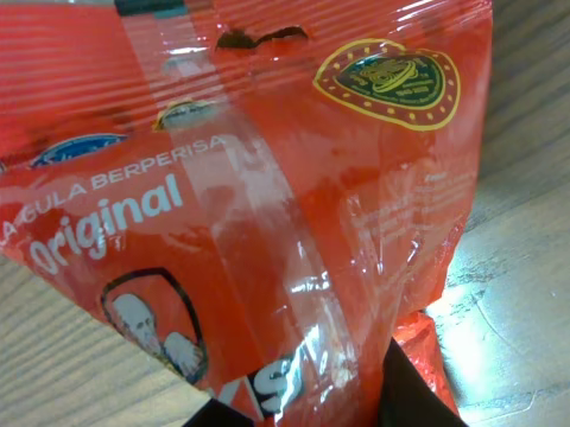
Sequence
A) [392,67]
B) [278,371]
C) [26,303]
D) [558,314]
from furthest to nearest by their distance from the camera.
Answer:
[26,303]
[558,314]
[392,67]
[278,371]

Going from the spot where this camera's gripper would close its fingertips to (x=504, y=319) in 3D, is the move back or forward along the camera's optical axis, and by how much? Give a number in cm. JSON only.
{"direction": "forward", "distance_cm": 2.2}

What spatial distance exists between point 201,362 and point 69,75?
9.0 cm

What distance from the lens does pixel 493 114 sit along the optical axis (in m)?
0.097

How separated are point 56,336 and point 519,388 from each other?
168 millimetres

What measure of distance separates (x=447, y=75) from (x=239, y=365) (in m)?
0.078

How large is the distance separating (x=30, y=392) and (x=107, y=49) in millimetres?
141

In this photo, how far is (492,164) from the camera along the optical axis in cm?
10.1

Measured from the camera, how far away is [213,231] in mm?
68

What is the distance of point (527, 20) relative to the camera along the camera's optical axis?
0.088 meters

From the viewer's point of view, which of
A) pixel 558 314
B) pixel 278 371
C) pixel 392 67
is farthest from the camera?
pixel 558 314

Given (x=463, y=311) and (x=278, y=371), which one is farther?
(x=463, y=311)

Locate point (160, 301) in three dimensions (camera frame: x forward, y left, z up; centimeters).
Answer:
(6.6, 2.0, -1.5)

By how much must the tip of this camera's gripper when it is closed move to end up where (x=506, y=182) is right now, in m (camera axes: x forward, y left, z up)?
(0.008, -0.054, 0.043)

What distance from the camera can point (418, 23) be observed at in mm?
92

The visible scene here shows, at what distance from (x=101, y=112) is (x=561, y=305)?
0.484 ft

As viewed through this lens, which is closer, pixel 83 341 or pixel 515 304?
pixel 515 304

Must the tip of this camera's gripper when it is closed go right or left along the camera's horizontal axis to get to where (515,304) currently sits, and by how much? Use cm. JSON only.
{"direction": "right", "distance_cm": 6.4}

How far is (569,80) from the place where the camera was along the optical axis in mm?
91

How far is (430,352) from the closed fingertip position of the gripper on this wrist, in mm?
49

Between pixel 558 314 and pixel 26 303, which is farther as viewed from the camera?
pixel 26 303

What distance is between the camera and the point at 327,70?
9.7cm

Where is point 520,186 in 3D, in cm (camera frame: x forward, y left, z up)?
(10.2, -6.6, 0.7)

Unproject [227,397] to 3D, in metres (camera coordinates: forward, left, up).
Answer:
(0.061, 0.009, -0.029)

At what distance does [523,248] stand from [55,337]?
0.166 meters

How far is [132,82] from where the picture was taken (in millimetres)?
109

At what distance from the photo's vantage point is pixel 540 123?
96mm
